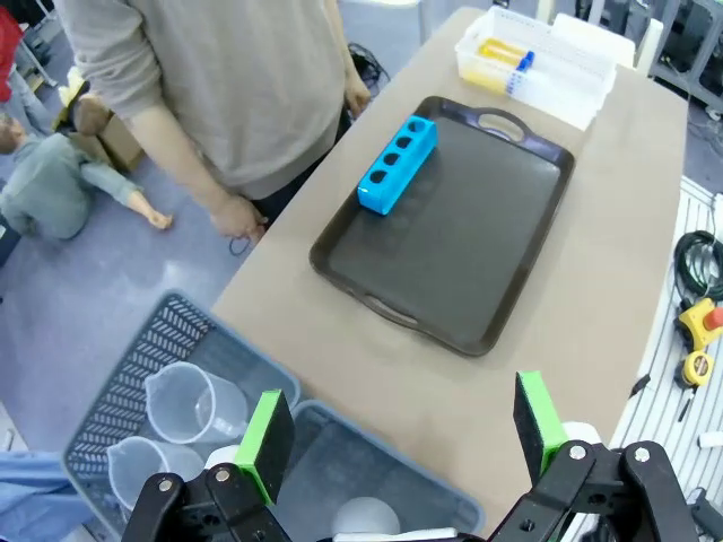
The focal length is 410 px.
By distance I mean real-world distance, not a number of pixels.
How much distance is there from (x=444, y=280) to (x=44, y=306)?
2.222 meters

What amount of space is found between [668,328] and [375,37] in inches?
87.55

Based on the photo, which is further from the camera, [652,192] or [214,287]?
[214,287]

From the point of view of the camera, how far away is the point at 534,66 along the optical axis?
0.733 meters

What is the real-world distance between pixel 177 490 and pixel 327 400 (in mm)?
451

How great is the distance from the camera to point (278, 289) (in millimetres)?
602

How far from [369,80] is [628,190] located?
1.716 metres

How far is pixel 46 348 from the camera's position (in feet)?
5.460

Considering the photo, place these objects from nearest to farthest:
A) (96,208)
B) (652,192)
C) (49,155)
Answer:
(652,192) → (49,155) → (96,208)

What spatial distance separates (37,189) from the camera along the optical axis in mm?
1520

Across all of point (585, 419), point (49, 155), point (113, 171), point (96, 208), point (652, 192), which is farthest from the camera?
point (96, 208)

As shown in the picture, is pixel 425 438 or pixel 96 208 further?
pixel 96 208

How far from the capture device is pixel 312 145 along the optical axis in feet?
2.409

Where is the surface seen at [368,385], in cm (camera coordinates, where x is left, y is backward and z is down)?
(-0.5, -53.2, 14.3)

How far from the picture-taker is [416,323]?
1.715 feet

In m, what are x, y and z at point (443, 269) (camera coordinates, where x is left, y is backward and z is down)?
(-0.112, -0.579, -0.012)

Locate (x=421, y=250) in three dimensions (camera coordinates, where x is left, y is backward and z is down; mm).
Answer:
(-83, -594, -40)

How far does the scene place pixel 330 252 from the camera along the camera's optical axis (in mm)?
610

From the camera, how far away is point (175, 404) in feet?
1.595

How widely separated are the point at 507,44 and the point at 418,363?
679 mm

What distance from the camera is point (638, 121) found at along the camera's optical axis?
656 mm

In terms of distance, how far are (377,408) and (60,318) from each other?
6.562 ft

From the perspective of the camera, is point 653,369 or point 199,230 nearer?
point 653,369
